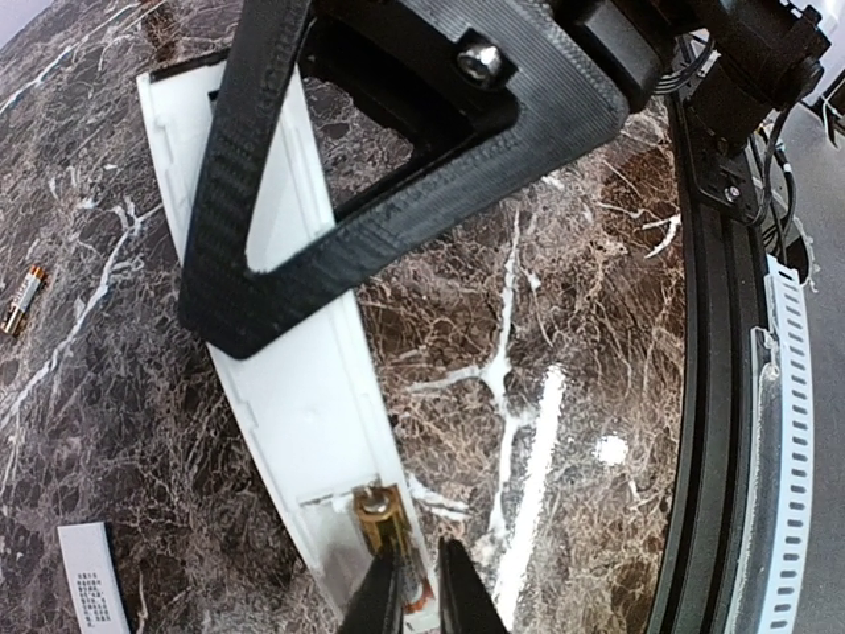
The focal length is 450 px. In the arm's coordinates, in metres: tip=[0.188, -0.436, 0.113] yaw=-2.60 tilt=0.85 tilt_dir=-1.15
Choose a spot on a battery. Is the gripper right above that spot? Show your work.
Battery: pixel (24, 293)
Spot straight below the gripper: (418, 556)
Offset right in the picture ≈ -0.215 m
Offset up in the picture ≈ 0.107 m
Picture right, in the arm's axes = (cos(yaw), sin(yaw)) = (cos(-2.60), sin(-2.60)) = (-0.857, -0.516)
Picture up, in the arm's axes = (-sin(yaw), cos(yaw)) = (0.516, -0.857)
Move = offset right · picture right + offset up · picture up = -0.215 · (-0.857, -0.516) + 0.107 · (0.516, -0.857) = (0.239, 0.019) m
New position = tip + move = (0.188, -0.436) + (0.239, 0.019) = (0.427, -0.417) m
Length of the move = √(0.239² + 0.019²) = 0.240 m
Lined up (within 0.02 m)? 0.240 ≥ 0.02, so no
